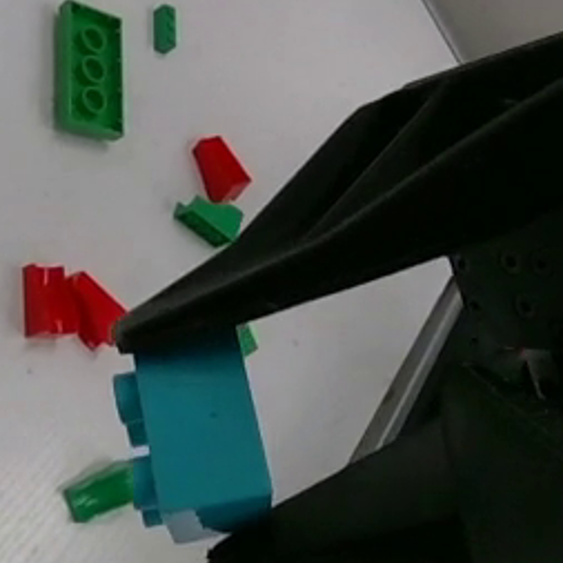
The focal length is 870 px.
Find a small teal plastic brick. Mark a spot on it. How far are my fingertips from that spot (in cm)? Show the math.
Where the fingertips would meet: pixel (176, 383), depth ≈ 14.9 cm
Small teal plastic brick: pixel (194, 435), depth ≈ 15.0 cm
Ahead = object depth − fingertip depth = 15.0 − 14.9 = 0.1 cm
Right of the fingertips ≈ 0.3 cm
Down from the fingertips ≈ 0.9 cm
Total distance = √(ahead² + right² + down²) = √(0.1² + 0.3² + 0.9²) = 1.0 cm
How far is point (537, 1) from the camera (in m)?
0.68
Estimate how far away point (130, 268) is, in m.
0.42
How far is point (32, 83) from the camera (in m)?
0.41
